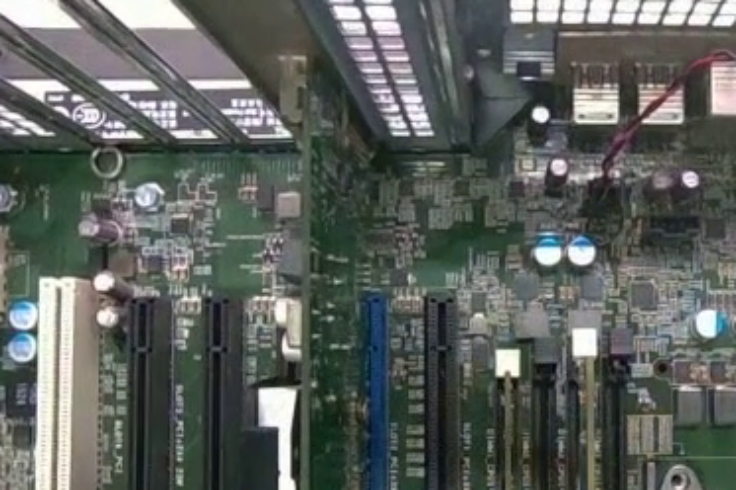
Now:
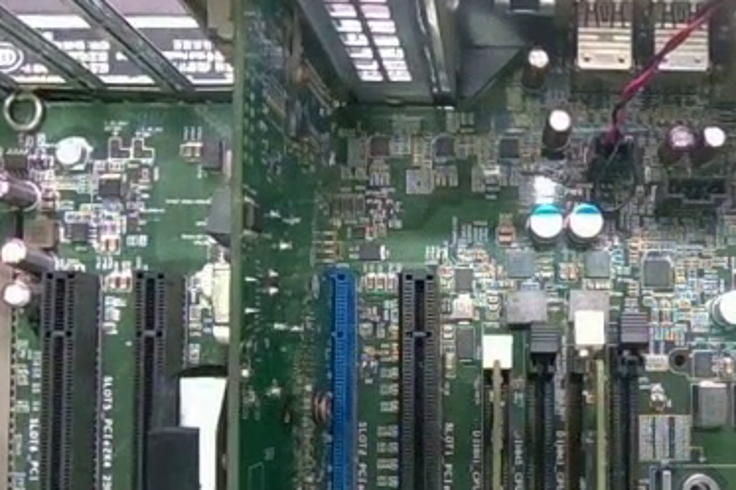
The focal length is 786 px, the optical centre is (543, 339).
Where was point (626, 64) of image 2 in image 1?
[614, 119]
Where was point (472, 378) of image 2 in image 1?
[486, 384]
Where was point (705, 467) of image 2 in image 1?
[684, 459]
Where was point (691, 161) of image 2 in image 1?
[671, 198]
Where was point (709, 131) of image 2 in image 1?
[686, 175]
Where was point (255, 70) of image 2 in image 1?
[318, 146]
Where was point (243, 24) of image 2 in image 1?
[308, 110]
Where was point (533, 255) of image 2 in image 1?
[537, 280]
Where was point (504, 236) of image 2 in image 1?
[512, 263]
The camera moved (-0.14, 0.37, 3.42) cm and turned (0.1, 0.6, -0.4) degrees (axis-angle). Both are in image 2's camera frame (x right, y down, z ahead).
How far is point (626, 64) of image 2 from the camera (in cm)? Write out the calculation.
Same point in image 1: (614, 119)
Lens distortion: small
Without the rotation = (614, 119) rotated by (-0.1, -0.6, 0.4) degrees = (607, 121)
Shift in y = 121 - 64 = 57 px
Pixels from centre = 121 - 339 = -218 px
Depth = (focal length * move down - pixels from centre * move ahead) / shift = (786 * 0.37 - (-218) * 3.42) / 57 = (290.82 - (-745.56)) / 57 = 1036.38 / 57 = 18.2 cm
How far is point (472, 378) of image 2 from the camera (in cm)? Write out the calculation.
Same point in image 1: (486, 384)
Lens distortion: small
Without the rotation = (486, 384) rotated by (-0.1, -0.6, 0.4) degrees = (477, 385)
Shift in y = 385 - 378 = 7 px, too small to triangulate
Depth by eye ~ 19.0 cm
